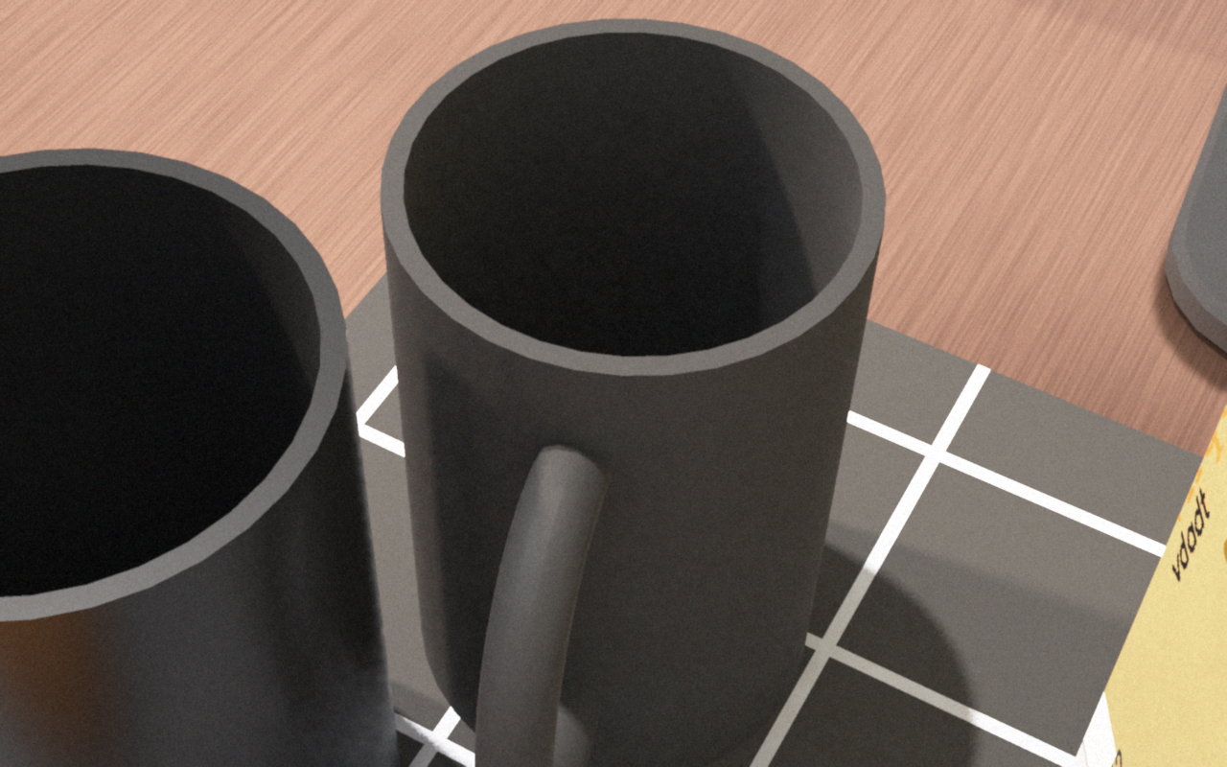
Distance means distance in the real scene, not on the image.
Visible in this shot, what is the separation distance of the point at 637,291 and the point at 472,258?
0.034 metres

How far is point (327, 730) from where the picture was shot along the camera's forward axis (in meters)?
0.251

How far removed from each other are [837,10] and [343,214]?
0.125 meters

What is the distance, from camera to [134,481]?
0.293 m

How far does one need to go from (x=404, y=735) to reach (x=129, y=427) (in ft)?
0.231

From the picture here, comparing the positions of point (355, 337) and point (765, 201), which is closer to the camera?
point (765, 201)

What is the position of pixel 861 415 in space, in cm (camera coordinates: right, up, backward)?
(4.6, -0.6, -36.0)

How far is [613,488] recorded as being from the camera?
0.249 m

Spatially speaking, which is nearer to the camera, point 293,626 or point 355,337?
point 293,626

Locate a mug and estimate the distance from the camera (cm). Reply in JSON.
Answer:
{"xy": [679, 456], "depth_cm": 24.5}

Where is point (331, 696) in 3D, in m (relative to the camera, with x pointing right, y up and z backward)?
(-0.036, -0.040, -0.247)

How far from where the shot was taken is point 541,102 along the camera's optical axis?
27.8cm

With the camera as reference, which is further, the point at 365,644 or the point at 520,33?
the point at 520,33

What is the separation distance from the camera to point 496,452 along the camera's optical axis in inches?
9.88

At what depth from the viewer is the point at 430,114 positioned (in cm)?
26.0

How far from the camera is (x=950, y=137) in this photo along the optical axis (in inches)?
16.13

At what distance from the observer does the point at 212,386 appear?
0.274m

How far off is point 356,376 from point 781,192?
0.113 meters
